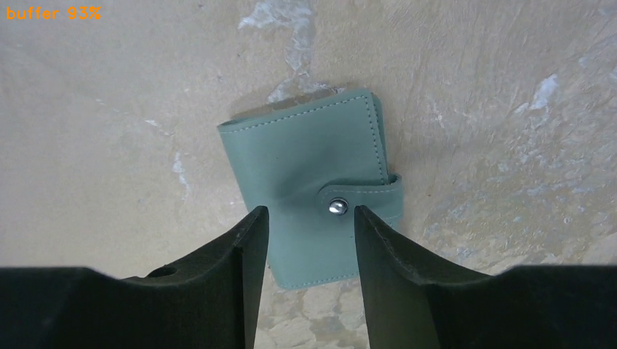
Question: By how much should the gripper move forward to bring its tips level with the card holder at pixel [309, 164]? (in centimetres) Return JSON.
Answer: {"value_cm": 2.1}

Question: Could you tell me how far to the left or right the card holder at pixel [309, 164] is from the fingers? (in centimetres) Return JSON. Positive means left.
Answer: {"left_cm": 0.1}

